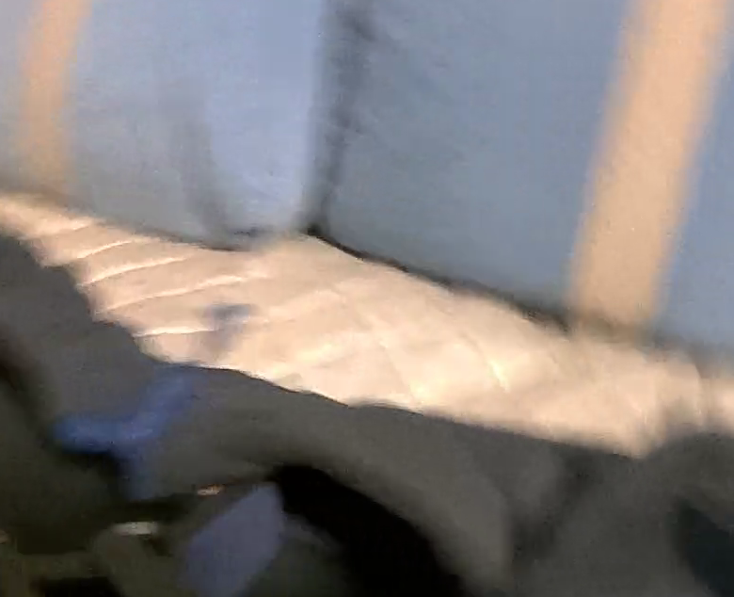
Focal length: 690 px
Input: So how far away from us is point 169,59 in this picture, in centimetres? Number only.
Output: 40.3
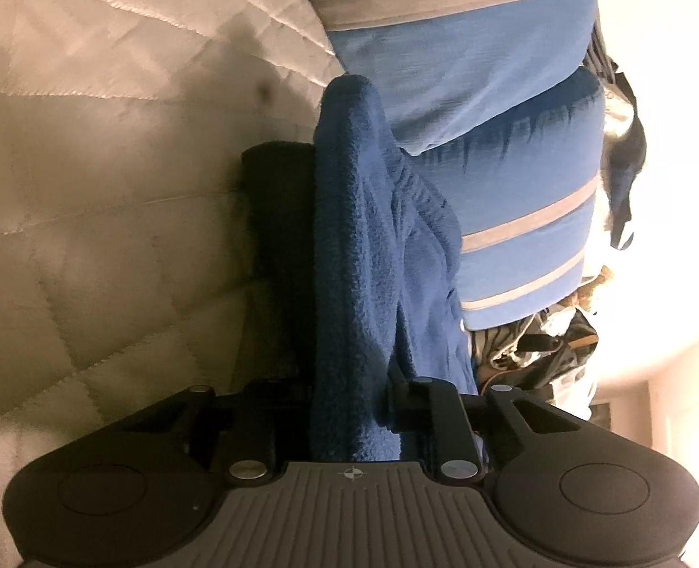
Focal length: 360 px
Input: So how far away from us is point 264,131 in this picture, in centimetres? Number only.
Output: 18.2
